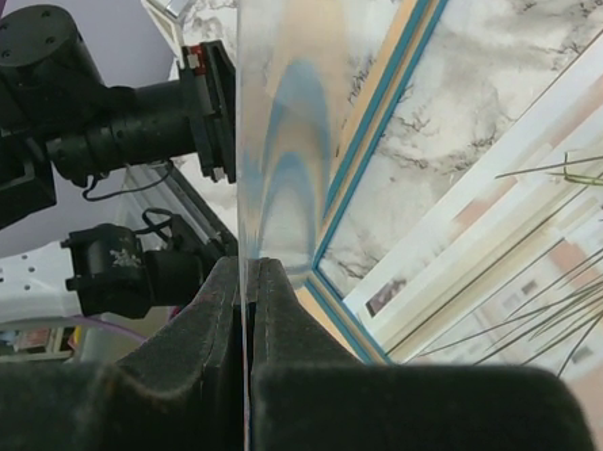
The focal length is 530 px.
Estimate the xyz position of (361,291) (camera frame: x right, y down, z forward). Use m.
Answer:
(0.045, 0.050, 0.411)

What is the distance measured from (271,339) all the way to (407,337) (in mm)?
301

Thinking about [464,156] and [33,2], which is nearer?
[464,156]

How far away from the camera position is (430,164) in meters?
0.367

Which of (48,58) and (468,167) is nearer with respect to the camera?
(48,58)

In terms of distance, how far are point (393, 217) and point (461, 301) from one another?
0.081m

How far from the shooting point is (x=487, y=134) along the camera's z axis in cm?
33.4

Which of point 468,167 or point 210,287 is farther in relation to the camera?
point 468,167

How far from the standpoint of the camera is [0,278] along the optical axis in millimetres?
480

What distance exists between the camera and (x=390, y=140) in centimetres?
39.6

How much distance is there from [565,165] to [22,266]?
1.507 feet

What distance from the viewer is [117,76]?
72.9cm

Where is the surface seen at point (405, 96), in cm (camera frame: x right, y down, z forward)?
(7.5, -9.3, 38.5)

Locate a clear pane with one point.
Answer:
(292,72)

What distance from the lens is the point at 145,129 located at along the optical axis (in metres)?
0.367

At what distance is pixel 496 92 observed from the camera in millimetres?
329

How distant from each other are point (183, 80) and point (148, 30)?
1.387 ft

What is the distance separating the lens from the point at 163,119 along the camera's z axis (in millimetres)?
368
